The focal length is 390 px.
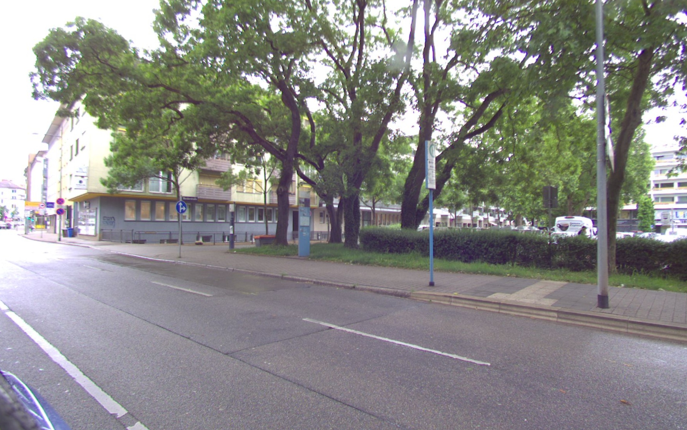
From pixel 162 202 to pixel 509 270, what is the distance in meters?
32.8

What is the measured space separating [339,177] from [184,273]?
25.7 ft

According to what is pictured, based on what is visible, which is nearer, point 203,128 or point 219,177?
point 203,128

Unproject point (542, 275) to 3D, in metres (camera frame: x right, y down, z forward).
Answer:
(5.42, 1.60, 10.52)

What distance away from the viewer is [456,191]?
22.4 meters

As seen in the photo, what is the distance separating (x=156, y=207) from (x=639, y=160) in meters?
55.1

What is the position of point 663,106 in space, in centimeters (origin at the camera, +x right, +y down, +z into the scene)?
(1323, -434, 1593)

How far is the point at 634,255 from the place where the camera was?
11.1 metres

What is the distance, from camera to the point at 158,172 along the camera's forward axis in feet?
98.2

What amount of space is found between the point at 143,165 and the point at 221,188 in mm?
9259

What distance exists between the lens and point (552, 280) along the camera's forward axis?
9887 millimetres

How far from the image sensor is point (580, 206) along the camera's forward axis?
190 feet

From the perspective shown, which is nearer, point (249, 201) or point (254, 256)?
point (254, 256)

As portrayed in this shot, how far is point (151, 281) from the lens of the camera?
1054cm

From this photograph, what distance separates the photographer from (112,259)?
17892 mm

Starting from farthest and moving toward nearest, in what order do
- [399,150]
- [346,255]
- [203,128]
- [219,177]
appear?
[219,177], [399,150], [203,128], [346,255]

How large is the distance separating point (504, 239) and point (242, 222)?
3403cm

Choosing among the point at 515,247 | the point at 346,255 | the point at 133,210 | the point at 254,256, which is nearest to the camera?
the point at 515,247

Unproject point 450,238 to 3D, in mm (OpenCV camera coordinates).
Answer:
(4068, 876, 14739)

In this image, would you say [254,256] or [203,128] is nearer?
[254,256]

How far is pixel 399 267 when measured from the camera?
12.9 m

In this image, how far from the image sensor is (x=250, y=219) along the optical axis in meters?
48.9

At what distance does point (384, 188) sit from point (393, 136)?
1237 centimetres
